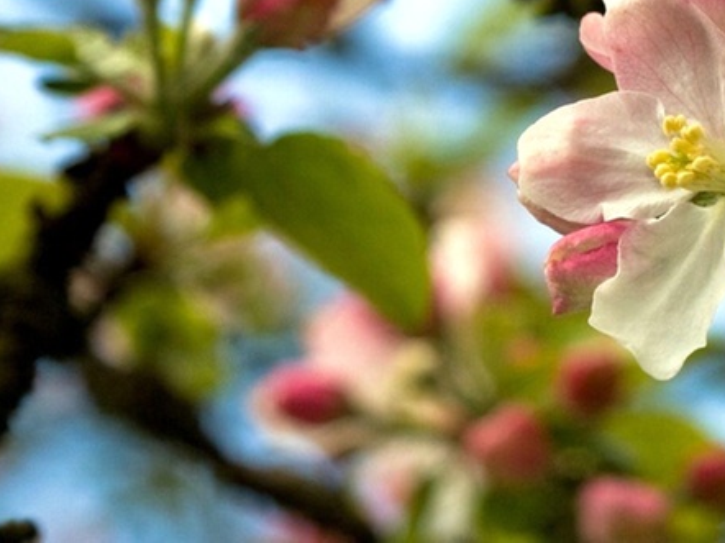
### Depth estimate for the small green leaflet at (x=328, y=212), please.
I'd say 13.3 inches.

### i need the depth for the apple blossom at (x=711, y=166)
I'd estimate 9.9 inches.

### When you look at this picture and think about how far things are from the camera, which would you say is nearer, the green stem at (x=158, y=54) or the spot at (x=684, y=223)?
It's the spot at (x=684, y=223).

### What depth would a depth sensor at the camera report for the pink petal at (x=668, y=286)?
Approximately 9.7 inches.

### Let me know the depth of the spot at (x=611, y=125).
9.9 inches, roughly.

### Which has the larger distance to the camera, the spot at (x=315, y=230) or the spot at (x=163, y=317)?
It would be the spot at (x=163, y=317).

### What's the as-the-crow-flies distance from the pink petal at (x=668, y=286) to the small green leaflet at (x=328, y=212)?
~4.0 inches

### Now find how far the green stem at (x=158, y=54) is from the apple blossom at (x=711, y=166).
~4.2 inches

